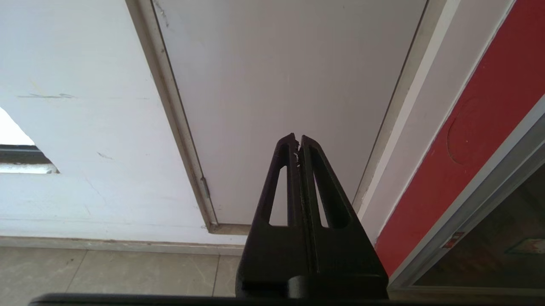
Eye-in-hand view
Can you tell how far the surface at (483, 287) is from the camera?
1: 88.0 centimetres
2: 130.3 centimetres
3: 193.0 centimetres
4: 59.4 centimetres
-> 1
Less than 63 centimetres between the lens and the surface at (513, 293)?
1: No
2: Yes
-> 1
